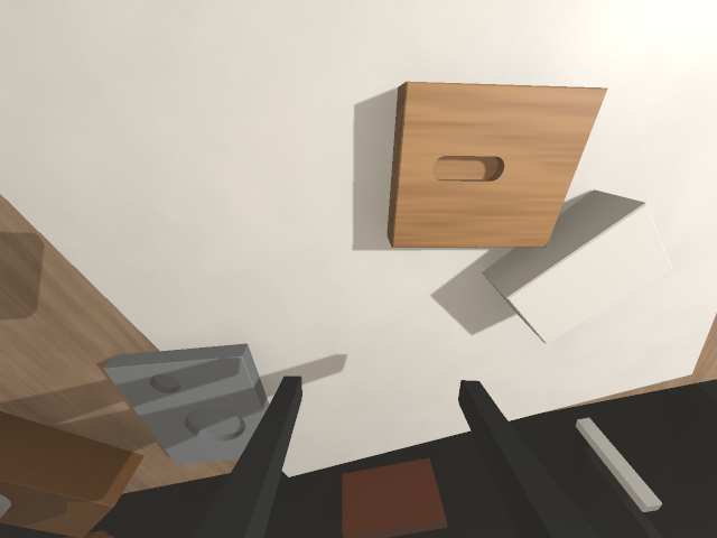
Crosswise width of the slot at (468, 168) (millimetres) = 9
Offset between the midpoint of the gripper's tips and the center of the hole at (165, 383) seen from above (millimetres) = 124
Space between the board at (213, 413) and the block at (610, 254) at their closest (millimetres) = 138
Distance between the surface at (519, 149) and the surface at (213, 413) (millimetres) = 222
